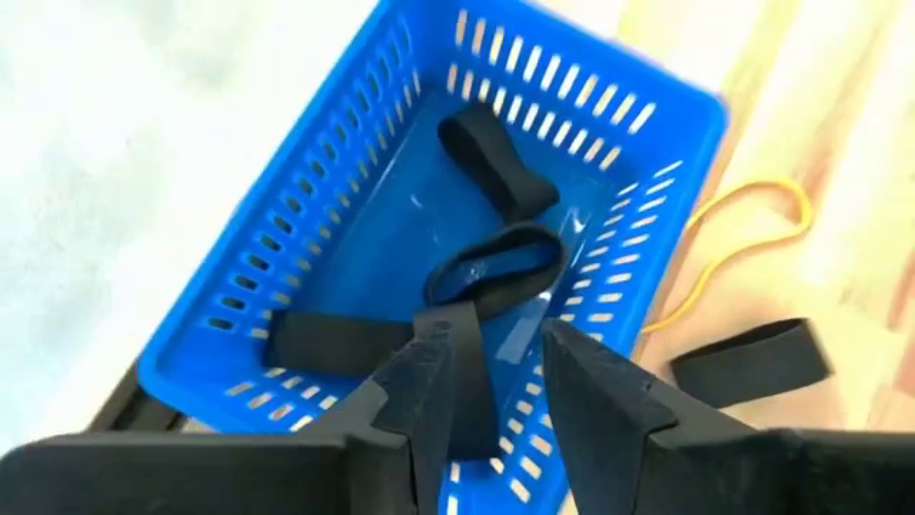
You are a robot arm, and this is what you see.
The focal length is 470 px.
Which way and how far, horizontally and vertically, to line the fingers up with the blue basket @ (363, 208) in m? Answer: Left 0.049 metres and up 0.013 metres.
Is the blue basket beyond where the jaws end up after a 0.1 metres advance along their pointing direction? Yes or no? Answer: No.
